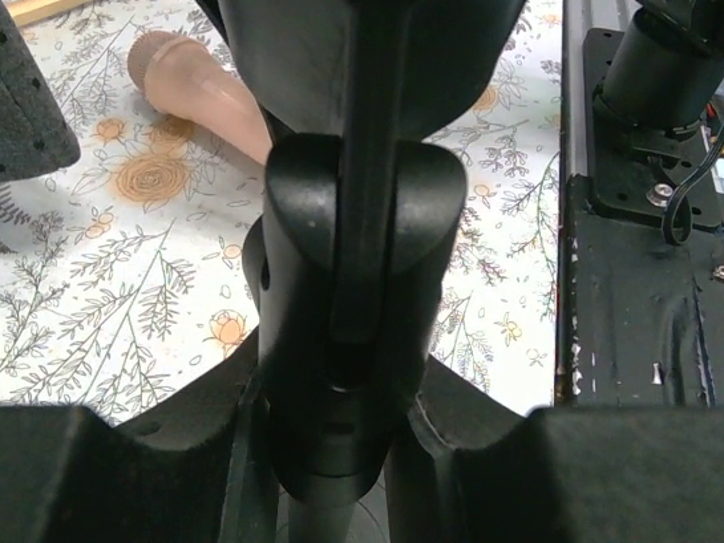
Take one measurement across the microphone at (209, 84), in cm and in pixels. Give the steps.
Real span: about 3.7 cm
Edges: (190, 120), (220, 64)
Span in pixels = sqrt((220 - 190)^2 + (120 - 64)^2) = 64 px
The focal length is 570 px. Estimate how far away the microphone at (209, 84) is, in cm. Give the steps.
Distance = focal length * real span / span in pixels = 570 * 3.7 / 64 = 33.0 cm
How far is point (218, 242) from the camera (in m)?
0.305
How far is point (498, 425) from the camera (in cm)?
7.5
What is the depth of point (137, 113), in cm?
37.2
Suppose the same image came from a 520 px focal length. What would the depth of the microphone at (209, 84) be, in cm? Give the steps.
Distance = focal length * real span / span in pixels = 520 * 3.7 / 64 = 30.1 cm
